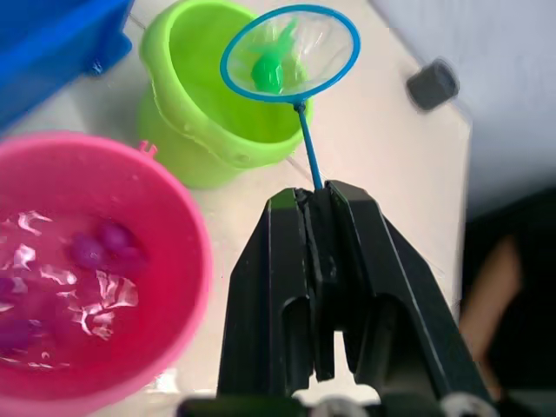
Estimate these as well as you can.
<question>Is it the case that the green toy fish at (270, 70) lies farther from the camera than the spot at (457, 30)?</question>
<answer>no</answer>
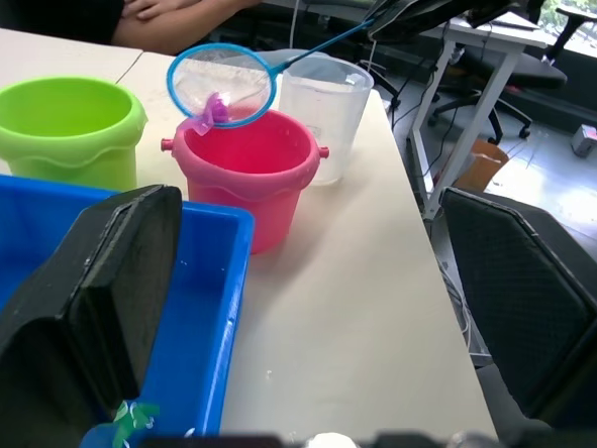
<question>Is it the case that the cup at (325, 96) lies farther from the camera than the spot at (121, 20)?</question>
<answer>no</answer>
